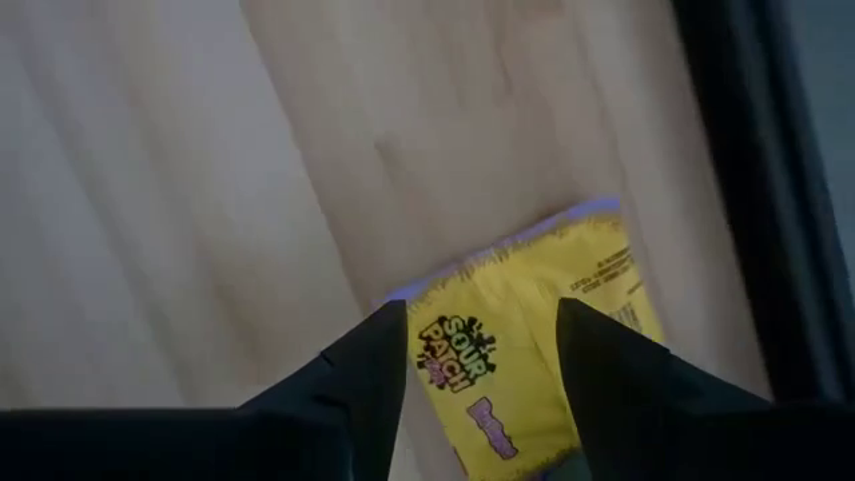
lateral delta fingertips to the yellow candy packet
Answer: 0.5 cm right.
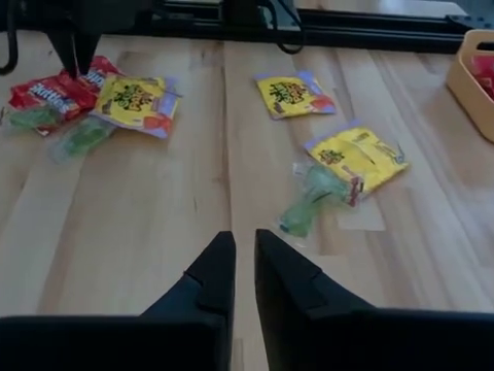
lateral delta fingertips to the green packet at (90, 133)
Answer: 12.6 cm left.
